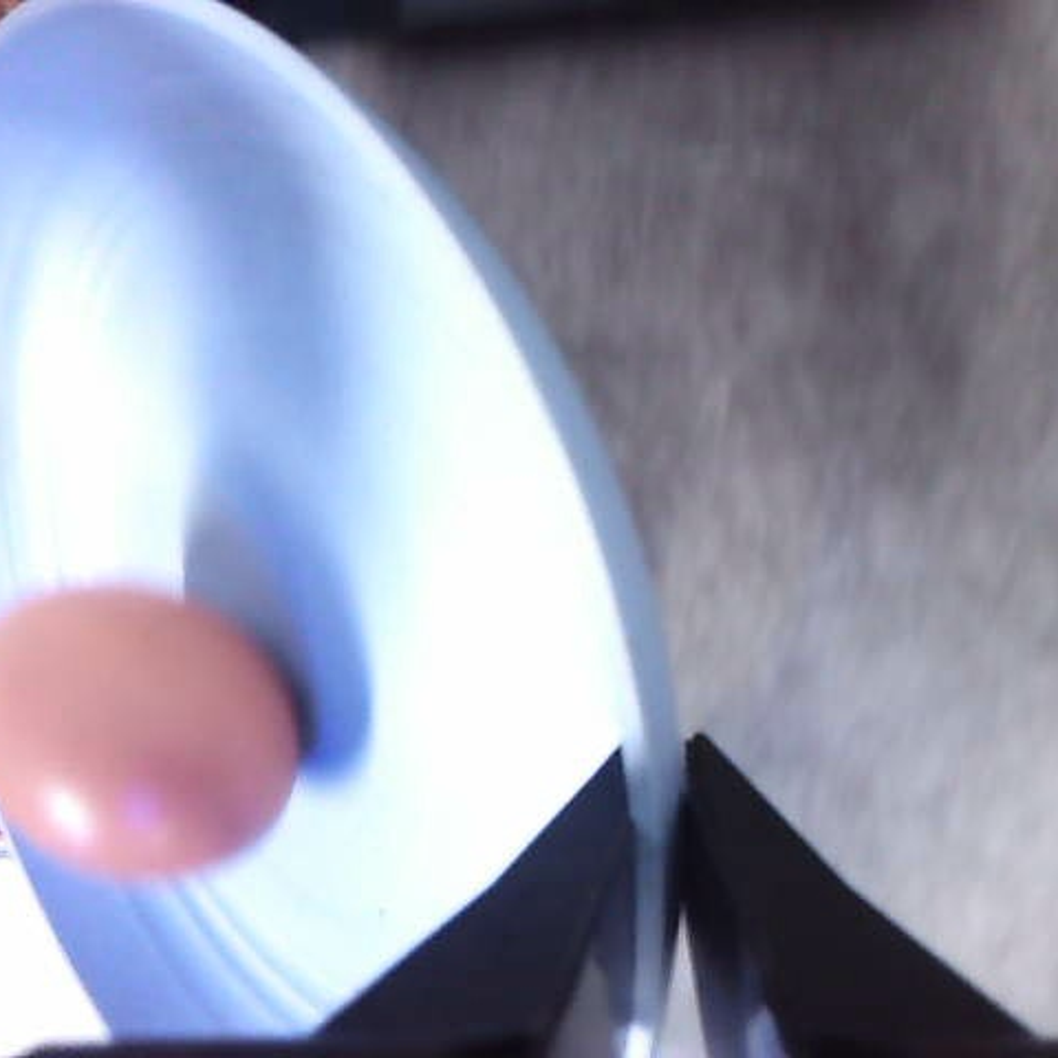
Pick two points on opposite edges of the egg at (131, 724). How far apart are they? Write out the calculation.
Physical span ≈ 4.7 cm
Edges: (131, 589), (131, 878)
Span in pixels = 878 - 589 = 289 px
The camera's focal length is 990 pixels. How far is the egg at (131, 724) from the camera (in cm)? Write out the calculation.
Distance from the camera = focal length × physical span / span in pixels = 990 × 4.7 / 289 = 16.1 cm
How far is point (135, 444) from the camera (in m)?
0.185
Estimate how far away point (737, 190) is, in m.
0.184
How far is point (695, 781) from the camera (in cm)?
10.9
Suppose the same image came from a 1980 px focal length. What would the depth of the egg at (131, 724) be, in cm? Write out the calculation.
Distance from the camera = focal length × physical span / span in pixels = 1980 × 4.7 / 289 = 32.2 cm
